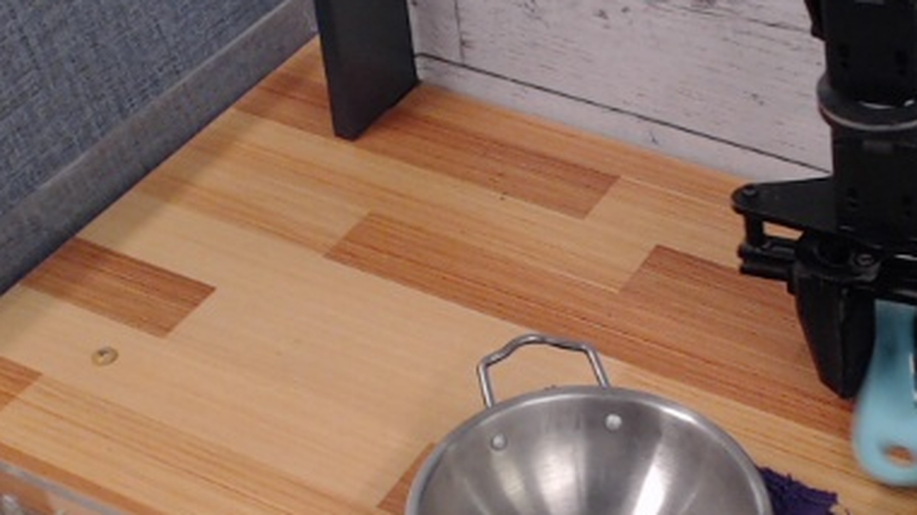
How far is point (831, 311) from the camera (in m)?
0.451
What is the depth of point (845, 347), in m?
0.472
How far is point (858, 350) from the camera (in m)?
0.486
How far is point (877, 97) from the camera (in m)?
0.393
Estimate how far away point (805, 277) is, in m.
0.446
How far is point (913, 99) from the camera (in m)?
0.388
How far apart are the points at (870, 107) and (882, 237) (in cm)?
4.4
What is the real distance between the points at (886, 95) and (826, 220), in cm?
5.5
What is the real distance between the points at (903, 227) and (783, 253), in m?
0.049
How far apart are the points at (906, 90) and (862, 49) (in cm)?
1.6
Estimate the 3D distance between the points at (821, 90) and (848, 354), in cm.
10.2
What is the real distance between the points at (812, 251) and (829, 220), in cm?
1.5
